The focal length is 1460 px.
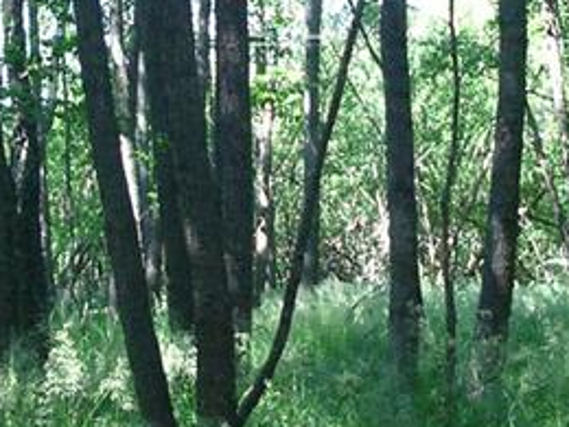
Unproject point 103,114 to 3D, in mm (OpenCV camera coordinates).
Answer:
(-1297, -712, 10573)

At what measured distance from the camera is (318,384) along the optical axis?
12008 millimetres

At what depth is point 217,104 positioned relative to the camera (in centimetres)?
1319

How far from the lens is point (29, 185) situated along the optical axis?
16788 mm

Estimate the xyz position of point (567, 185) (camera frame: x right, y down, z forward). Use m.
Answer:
(7.35, -0.74, 37.48)

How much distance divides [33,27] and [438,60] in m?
8.54

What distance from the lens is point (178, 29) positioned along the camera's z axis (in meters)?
9.49

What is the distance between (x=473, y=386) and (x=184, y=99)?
376cm

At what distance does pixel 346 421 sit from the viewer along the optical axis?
10.2 meters

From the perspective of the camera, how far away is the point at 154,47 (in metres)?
9.89

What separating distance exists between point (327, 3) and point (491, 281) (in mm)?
31065

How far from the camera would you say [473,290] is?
24.4 metres

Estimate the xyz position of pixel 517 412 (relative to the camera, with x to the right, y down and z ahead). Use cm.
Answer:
(171, 146, 1064)

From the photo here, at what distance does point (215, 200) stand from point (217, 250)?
46 cm

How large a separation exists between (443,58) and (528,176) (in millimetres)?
12245

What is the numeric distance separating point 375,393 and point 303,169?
1316 inches

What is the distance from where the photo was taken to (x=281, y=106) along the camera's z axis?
1158 cm

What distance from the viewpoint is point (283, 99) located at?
38.0 feet
